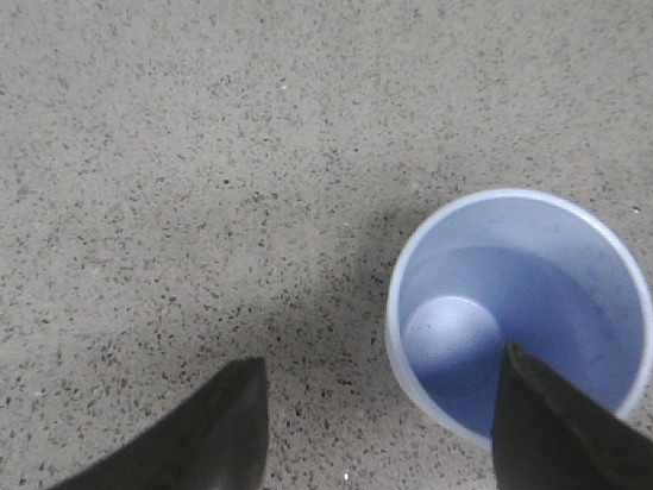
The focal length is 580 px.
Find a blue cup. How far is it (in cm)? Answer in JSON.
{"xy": [512, 264], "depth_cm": 23.5}
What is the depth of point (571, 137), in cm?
30.5
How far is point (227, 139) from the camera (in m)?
0.291
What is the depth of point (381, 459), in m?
0.258
